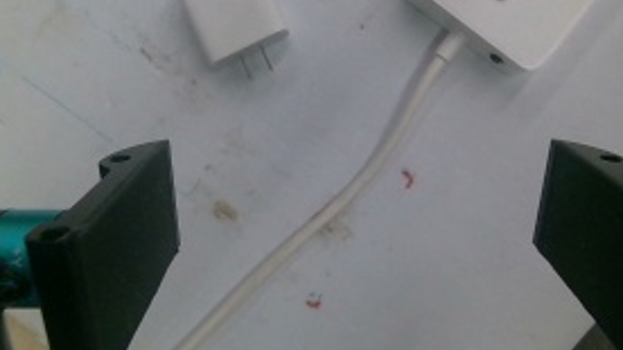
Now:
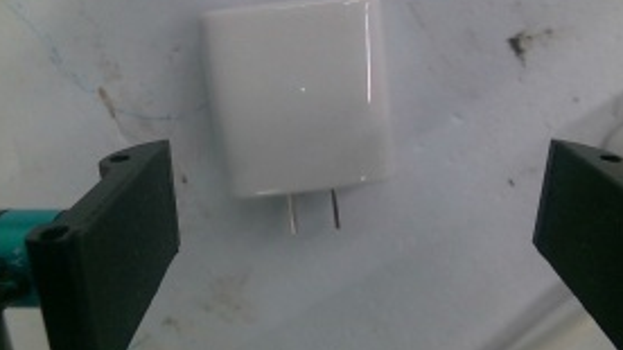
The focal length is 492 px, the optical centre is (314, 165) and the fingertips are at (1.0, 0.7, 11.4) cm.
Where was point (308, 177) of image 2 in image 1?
[241, 39]
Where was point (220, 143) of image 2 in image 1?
[198, 39]
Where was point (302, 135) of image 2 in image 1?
[232, 21]
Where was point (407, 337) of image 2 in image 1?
[340, 134]
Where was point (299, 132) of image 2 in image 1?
[230, 20]
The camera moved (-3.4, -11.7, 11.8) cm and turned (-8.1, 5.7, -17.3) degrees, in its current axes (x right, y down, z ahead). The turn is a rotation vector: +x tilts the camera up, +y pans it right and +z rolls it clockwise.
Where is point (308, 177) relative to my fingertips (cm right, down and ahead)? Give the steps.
Match in image 1: (241, 39)
Lens distortion: small
Corrected for the turn = (241, 39) rotated by (8.1, -5.7, 17.3) degrees = (241, -65)
Disparity in y = -65 − 177 = -242 px
Pixels from centre = -65 − 165 = -230 px
Depth = (focal length × move down − pixels from centre × move ahead) ÷ disparity = (492 × (-11.7) − (-230) × 11.8) ÷ (-242) = (-5756.4 − (-2714)) ÷ (-242) = -3042.4 ÷ (-242) = 12.6 cm
Right of the camera = (x − centre x) × depth ÷ focal length = (308 − 314) × 12.6 ÷ 492 = -0.2 cm
Down from the camera = (y − centre y) × depth ÷ focal length = (177 − 165) × 12.6 ÷ 492 = 0.3 cm
From the fingertips = (right, down, depth) − fingertips = (-0.2, 0.3, 12.6) − (1.0, 0.7, 11.4) = (-1.2, -0.4, 1.2) cm
If I closed now, would that point be between the fingertips? maybe
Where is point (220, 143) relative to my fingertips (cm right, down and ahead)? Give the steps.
Match in image 1: (198, 39)
Lens distortion: small
Corrected for the turn = (198, 39) rotated by (8.1, -5.7, 17.3) degrees = (196, -81)
Disparity in y = -81 − 143 = -224 px
Pixels from centre = -81 − 165 = -246 px
Depth = (focal length × move down − pixels from centre × move ahead) ÷ disparity = (492 × (-11.7) − (-246) × 11.8) ÷ (-224) = (-5756.4 − (-2902.8)) ÷ (-224) = -2853.6 ÷ (-224) = 12.7 cm
Right of the camera = (x − centre x) × depth ÷ focal length = (220 − 314) × 12.7 ÷ 492 = -2.4 cm
Down from the camera = (y − centre y) × depth ÷ focal length = (143 − 165) × 12.7 ÷ 492 = -0.6 cm
From the fingertips = (right, down, depth) − fingertips = (-2.4, -0.6, 12.7) − (1.0, 0.7, 11.4) = (-3.4, -1.3, 1.3) cm
If I closed now, would that point be between the fingertips? no
